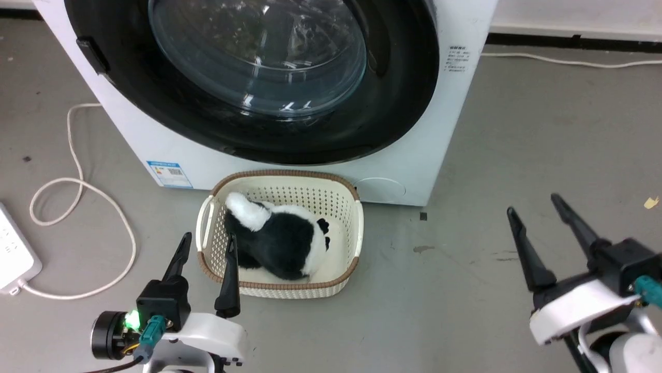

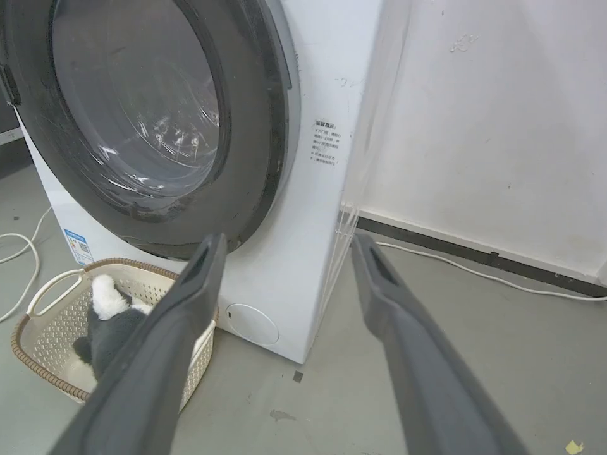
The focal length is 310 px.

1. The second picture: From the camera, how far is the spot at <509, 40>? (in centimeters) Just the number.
65.7
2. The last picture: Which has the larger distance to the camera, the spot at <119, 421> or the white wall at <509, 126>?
white wall at <509, 126>
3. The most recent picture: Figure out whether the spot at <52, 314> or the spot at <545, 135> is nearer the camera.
spot at <52, 314>
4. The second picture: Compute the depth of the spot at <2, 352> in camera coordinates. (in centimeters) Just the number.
56.2
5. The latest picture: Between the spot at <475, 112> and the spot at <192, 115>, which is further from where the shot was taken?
spot at <475, 112>
